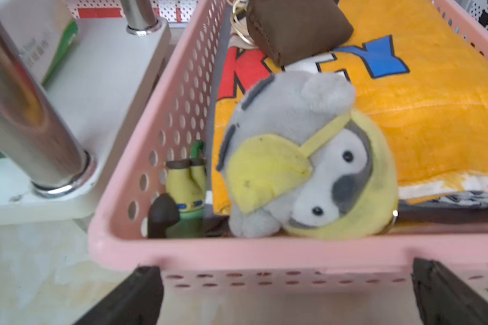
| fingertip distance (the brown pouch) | 6.8 inches |
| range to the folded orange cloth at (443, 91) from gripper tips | 5.9 inches |
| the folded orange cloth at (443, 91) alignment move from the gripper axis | right: 4.0 inches, up: 1.1 inches |
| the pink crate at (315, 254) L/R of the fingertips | right |
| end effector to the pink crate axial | 0.5 inches |
